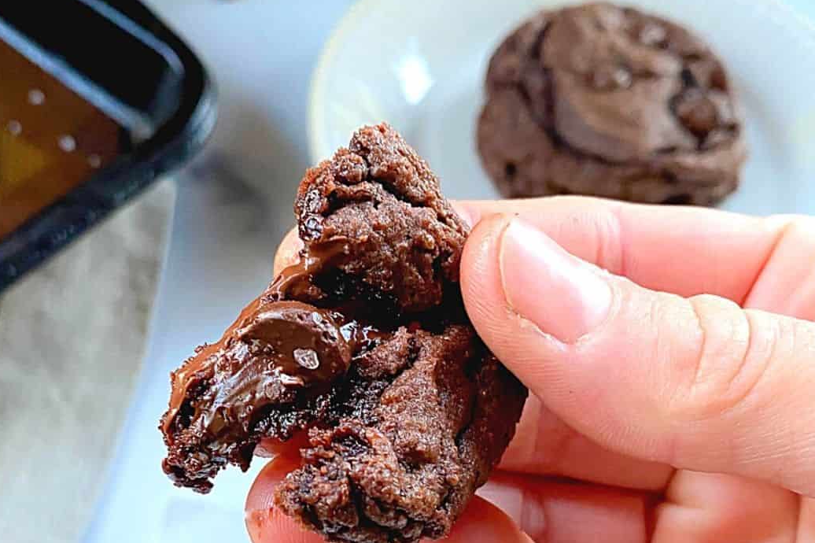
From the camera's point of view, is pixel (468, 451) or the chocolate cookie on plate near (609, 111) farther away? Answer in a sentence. Comparing pixel (468, 451) and the chocolate cookie on plate near (609, 111), the more distant object is the chocolate cookie on plate near (609, 111).
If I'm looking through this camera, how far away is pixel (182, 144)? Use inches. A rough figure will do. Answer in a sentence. The z-distance from the camera to pixel (182, 144) is 17 in.
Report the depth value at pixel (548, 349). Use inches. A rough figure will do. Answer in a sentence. The estimated depth of pixel (548, 349) from the camera is 12 in.
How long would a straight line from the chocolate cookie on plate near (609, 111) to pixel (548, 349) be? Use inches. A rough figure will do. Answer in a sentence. Going straight from the chocolate cookie on plate near (609, 111) to pixel (548, 349) covers 7 in.
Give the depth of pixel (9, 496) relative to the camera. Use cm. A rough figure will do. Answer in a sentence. The camera sees pixel (9, 496) at a depth of 43 cm.
